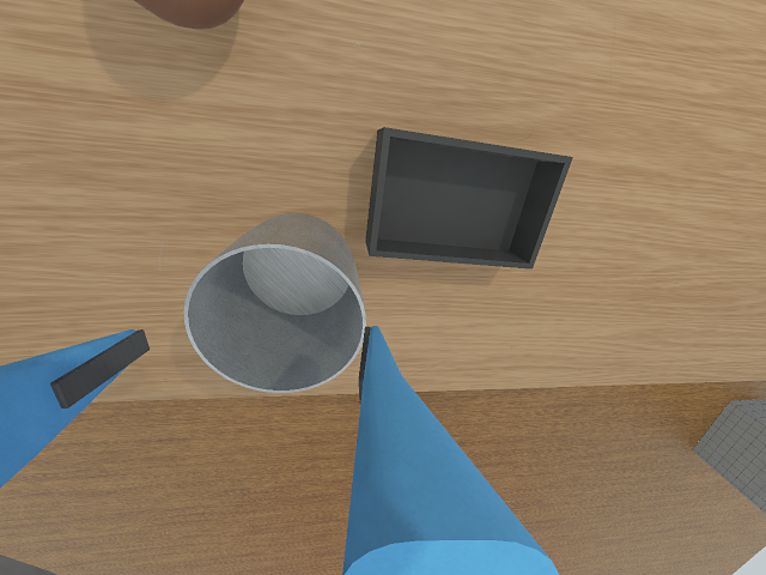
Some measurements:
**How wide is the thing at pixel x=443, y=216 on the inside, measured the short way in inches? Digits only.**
2.4

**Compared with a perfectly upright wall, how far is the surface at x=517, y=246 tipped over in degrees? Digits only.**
1

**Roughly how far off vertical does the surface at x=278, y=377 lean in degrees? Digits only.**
0

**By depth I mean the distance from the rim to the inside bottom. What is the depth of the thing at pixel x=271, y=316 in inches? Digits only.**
2.8

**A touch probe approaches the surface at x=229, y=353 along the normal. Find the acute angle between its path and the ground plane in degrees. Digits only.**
0

